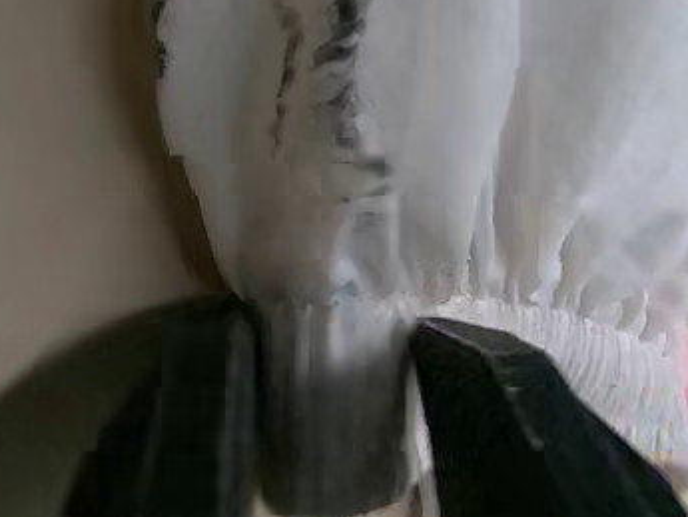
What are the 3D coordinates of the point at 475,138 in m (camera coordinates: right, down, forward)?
(0.015, -0.014, 0.094)

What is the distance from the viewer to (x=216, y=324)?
0.271ft

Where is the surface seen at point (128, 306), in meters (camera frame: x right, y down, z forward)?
(-0.025, 0.005, 0.088)

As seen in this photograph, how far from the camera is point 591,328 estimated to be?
0.481 ft

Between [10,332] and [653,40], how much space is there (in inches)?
3.62

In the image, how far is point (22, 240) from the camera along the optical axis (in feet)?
0.275

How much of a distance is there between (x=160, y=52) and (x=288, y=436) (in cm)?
4.6

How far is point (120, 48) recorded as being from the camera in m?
0.081

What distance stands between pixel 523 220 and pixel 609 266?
0.099 feet

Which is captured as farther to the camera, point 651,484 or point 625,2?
point 625,2

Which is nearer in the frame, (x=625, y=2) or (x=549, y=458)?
(x=549, y=458)

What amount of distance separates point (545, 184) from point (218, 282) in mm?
48

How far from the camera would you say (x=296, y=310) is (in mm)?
88

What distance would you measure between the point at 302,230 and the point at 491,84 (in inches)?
1.13

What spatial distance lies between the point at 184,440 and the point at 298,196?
29 millimetres

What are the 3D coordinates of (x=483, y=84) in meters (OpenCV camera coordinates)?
(0.016, -0.020, 0.092)

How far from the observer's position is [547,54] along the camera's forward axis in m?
0.109

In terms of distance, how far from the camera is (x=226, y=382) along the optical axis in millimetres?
74

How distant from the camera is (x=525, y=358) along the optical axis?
8.4 centimetres

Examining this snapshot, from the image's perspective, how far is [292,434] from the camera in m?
0.094
